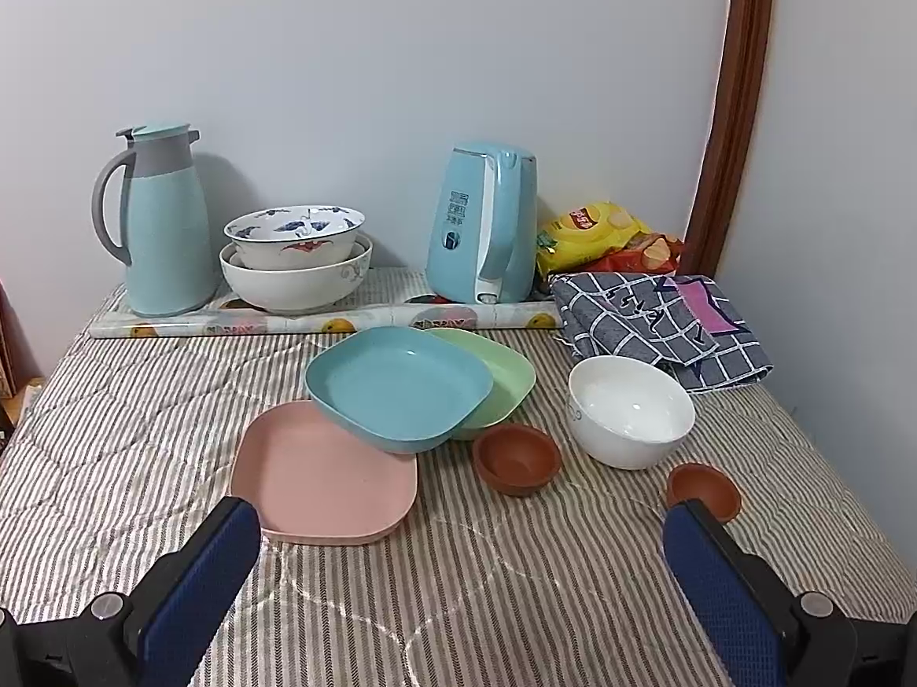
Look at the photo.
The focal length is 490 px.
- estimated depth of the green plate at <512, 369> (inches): 20
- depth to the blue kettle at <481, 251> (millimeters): 572
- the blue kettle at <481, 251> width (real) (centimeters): 13
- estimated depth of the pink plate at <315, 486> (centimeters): 36
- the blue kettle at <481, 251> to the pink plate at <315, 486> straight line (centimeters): 34
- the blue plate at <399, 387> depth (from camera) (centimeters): 42
